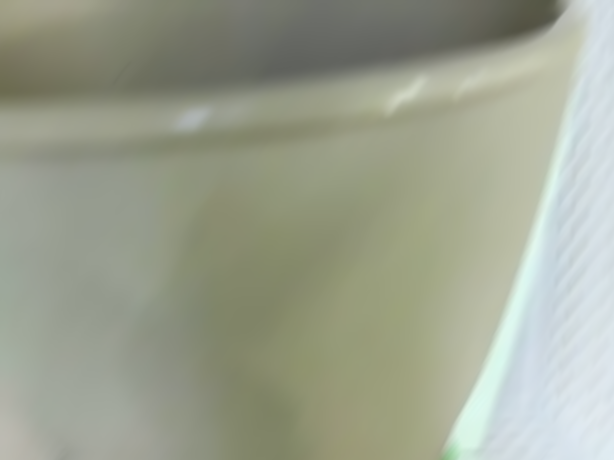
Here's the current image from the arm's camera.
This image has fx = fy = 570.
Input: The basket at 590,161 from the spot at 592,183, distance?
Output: around 0.9 cm
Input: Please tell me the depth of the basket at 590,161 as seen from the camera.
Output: around 20.8 cm
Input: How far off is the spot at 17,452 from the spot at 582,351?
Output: around 27.2 cm
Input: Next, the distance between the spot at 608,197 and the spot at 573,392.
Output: around 8.8 cm
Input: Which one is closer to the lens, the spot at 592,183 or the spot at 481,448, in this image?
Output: the spot at 592,183
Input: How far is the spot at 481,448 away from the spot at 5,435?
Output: around 23.6 cm
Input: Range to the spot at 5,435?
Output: around 25.0 cm
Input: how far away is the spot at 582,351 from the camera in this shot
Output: around 22.0 cm
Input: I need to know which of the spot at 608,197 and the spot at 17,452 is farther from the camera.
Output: the spot at 17,452
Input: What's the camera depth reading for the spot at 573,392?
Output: around 22.8 cm
